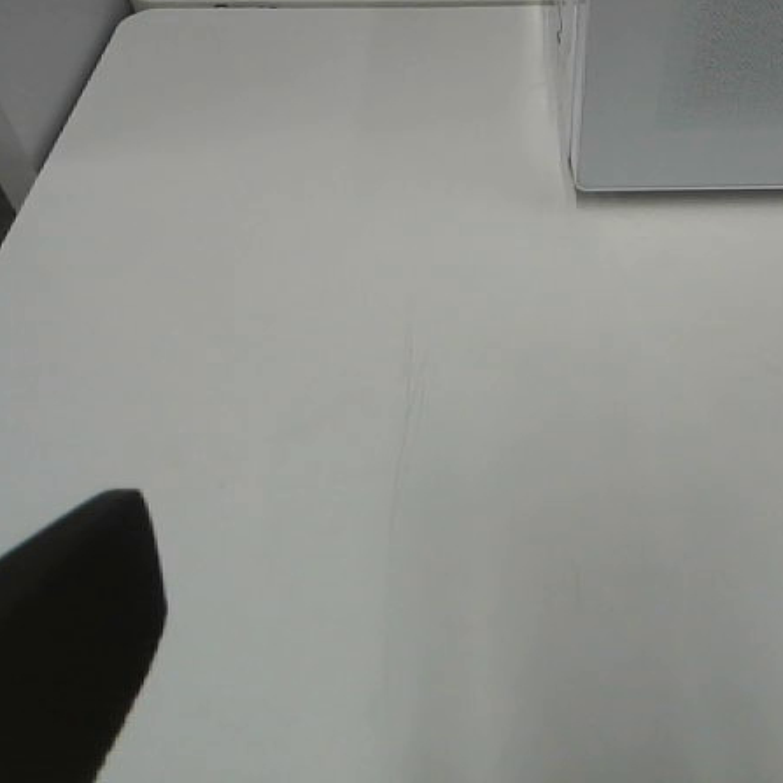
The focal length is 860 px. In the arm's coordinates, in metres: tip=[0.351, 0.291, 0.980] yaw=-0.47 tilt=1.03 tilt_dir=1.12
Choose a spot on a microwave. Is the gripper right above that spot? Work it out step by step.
Microwave: pixel (722, 63)
Spot straight below the gripper: below the picture
Gap right in the picture ≈ 0.112 m
Gap up in the picture ≈ 0.351 m
Picture right, in the arm's axes = (cos(yaw), sin(yaw)) = (cos(-0.47), sin(-0.47)) = (0.892, -0.453)
Picture up, in the arm's axes = (-sin(yaw), cos(yaw)) = (0.453, 0.892)
Move = gap right × picture right + gap up × picture up = 0.112 × (0.892, -0.453) + 0.351 × (0.453, 0.892) = (0.259, 0.262) m
Target = tip + move = (0.351, 0.291) + (0.259, 0.262) = (0.610, 0.553) m
Distance to move = √(0.259² + 0.262²) = 0.368 m
Lined up (within 0.02 m)? 0.368 ≥ 0.02, so no
